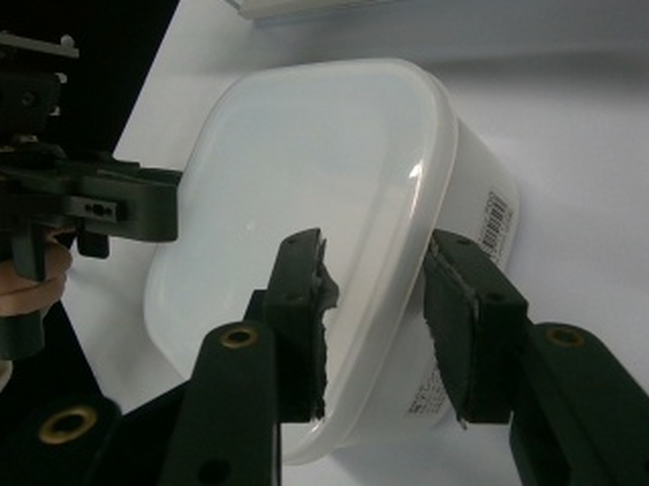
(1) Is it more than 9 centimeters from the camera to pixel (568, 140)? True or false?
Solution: True.
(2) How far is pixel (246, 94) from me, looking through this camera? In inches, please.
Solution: Around 6.6 inches.
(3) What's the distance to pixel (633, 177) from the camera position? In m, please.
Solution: Around 0.128 meters.
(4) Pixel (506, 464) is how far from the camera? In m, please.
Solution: Around 0.133 meters.
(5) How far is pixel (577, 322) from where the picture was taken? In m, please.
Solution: Around 0.129 meters.
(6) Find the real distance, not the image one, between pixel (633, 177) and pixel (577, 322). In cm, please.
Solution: Around 4.7 centimeters.
